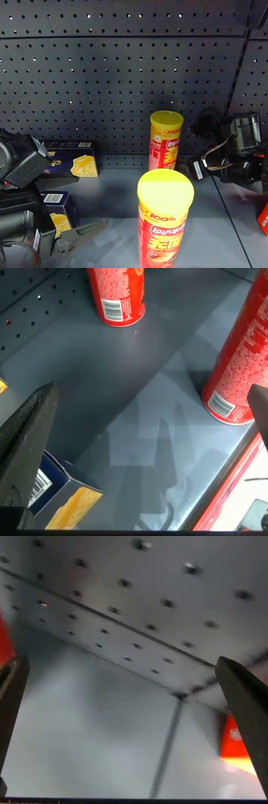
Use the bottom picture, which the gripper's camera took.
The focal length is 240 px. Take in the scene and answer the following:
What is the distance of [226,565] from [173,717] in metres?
0.145

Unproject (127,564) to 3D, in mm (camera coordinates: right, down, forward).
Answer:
(-3, -53, 121)

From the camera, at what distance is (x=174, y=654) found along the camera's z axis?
0.585 feet

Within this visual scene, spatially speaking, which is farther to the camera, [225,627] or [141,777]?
[141,777]

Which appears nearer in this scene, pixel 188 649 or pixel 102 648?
pixel 188 649

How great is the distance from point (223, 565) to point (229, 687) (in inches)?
2.05

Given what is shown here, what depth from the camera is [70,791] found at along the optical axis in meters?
0.183

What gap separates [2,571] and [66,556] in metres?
0.061

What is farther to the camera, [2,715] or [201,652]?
[201,652]

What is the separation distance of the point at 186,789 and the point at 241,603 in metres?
0.156

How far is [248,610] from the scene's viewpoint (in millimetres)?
123

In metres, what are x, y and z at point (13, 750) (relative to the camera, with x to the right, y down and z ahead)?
(-0.096, 0.064, 0.183)

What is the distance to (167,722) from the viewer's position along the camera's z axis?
0.725 ft

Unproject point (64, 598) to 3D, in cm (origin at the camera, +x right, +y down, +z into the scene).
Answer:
(-4.8, -5.0, 16.4)

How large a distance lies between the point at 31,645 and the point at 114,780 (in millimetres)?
138

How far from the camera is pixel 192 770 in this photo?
0.695ft

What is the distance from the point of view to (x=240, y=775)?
22.0 centimetres

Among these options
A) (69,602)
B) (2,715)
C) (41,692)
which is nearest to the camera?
(2,715)

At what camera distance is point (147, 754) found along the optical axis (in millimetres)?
209

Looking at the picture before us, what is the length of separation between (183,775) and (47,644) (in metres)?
0.165

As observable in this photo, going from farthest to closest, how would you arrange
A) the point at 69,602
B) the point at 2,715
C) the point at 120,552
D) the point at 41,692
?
the point at 41,692 → the point at 69,602 → the point at 120,552 → the point at 2,715

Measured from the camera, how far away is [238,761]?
0.204 m

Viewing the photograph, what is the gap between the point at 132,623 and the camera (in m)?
0.164
